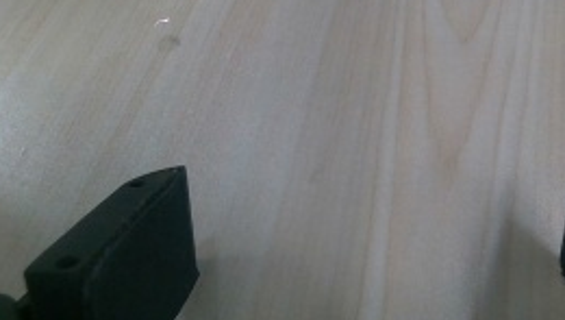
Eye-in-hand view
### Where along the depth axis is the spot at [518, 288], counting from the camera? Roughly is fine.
It's 10 centimetres away.

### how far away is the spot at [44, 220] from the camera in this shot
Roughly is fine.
Estimated at 11 centimetres.

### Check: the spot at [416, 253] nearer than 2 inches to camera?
No.

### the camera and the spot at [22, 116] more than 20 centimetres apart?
No.

